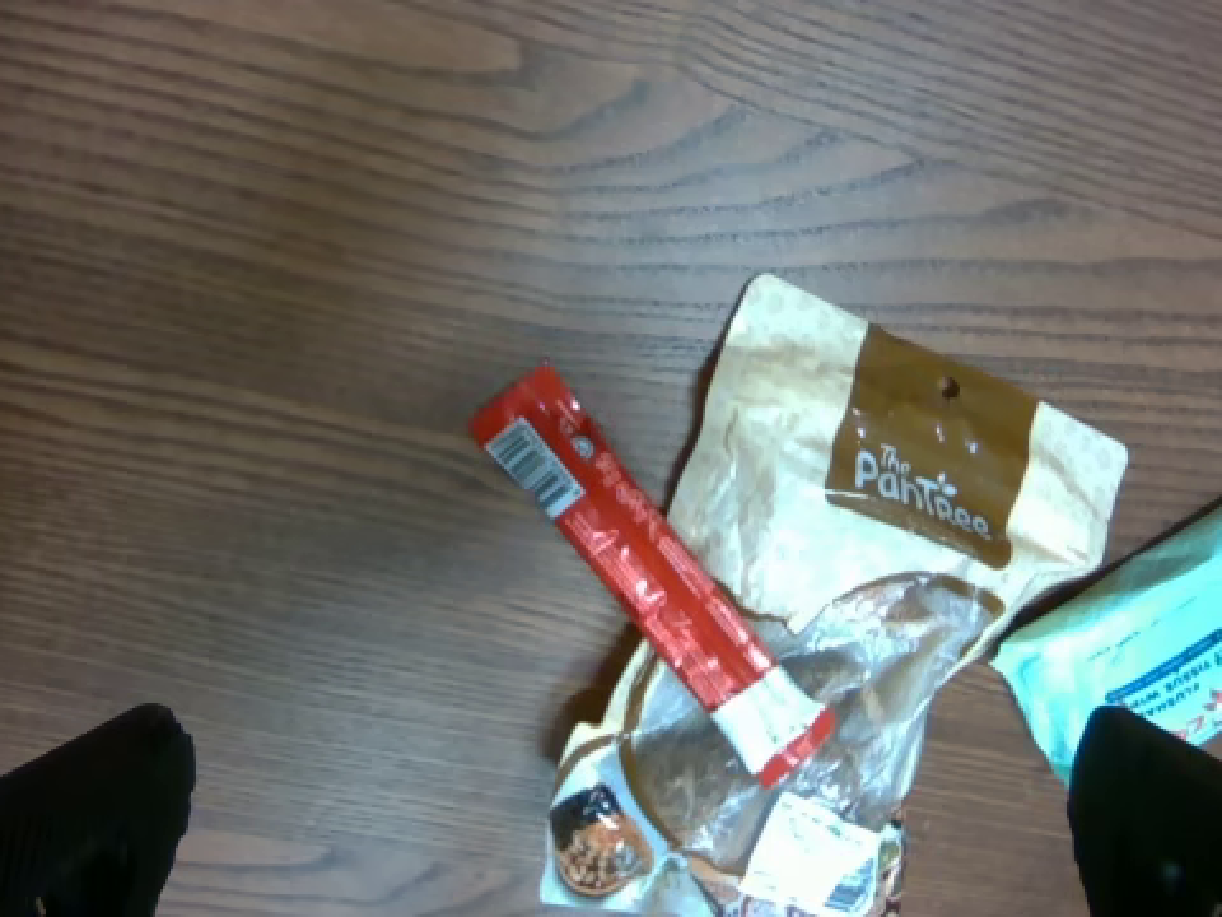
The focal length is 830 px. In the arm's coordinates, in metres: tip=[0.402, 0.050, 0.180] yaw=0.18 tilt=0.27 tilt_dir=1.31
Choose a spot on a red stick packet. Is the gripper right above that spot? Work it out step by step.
Red stick packet: pixel (533, 431)
Spot straight below the gripper: (554, 452)
Offset right in the image ≈ -0.006 m
Offset up in the image ≈ 0.007 m
Image right, in the arm's axes = (cos(yaw), sin(yaw)) = (cos(0.18), sin(0.18)) = (0.984, 0.179)
Image up, in the arm's axes = (-sin(yaw), cos(yaw)) = (-0.179, 0.984)
Move = offset right * image right + offset up * image up = -0.006 * (0.984, 0.179) + 0.007 * (-0.179, 0.984) = (-0.007, 0.006) m
Goal = tip + move = (0.402, 0.050) + (-0.007, 0.006) = (0.395, 0.056) m
Distance to move = sqrt((-0.007)^2 + 0.006^2) = 0.009 m
Lined up (within 0.02 m)? 0.009 < 0.02, so yes
